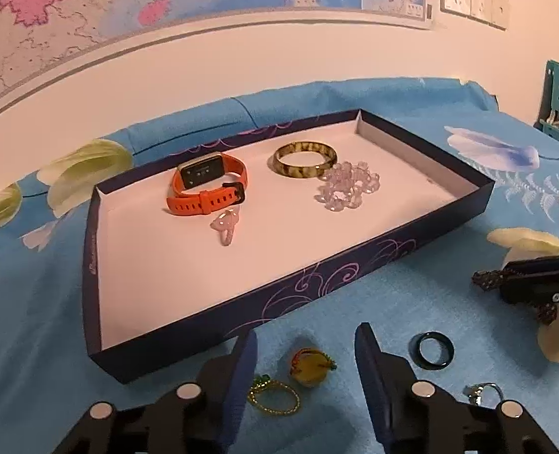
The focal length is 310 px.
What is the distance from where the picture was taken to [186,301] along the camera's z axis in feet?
0.569

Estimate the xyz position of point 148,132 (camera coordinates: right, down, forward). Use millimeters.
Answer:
(-154, -112, 321)

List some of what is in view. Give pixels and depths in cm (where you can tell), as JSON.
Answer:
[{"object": "pink ring", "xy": [226, 227]}, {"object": "orange watch", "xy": [208, 185]}, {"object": "amber bangle", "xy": [305, 160]}, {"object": "blue flowered cloth", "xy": [5, 332]}, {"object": "yellow bead charm", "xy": [310, 368], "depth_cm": 13.0}, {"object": "navy tray", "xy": [352, 272], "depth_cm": 16.9}]

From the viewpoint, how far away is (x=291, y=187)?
10.17 inches

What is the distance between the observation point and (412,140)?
275 mm

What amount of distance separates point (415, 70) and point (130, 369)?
554 millimetres

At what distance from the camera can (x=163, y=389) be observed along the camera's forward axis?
0.131 metres

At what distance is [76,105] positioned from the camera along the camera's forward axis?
277mm

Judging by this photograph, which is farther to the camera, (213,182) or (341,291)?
(213,182)

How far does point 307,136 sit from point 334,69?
154 mm

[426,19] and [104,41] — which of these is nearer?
[104,41]

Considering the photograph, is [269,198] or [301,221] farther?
[269,198]

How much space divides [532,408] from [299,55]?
1.411ft

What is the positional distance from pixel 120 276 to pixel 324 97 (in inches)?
13.09

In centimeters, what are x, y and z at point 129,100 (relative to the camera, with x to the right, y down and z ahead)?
(-17.7, -15.0, 30.7)

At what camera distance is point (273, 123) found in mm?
368

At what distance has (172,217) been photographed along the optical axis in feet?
0.784

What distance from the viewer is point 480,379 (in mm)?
117
